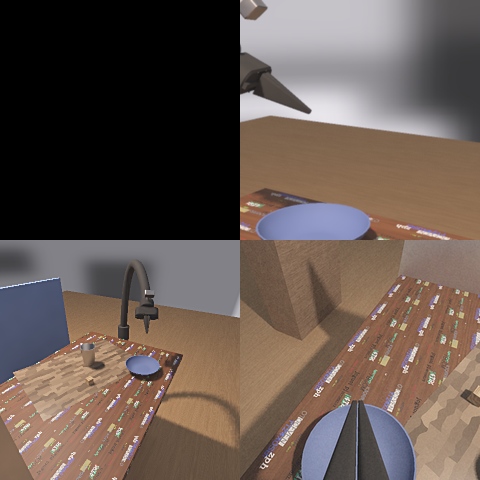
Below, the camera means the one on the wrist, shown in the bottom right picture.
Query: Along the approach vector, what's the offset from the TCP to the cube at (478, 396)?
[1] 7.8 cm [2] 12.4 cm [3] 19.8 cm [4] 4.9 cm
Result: [3]
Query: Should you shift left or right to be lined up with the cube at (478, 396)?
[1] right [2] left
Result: [1]
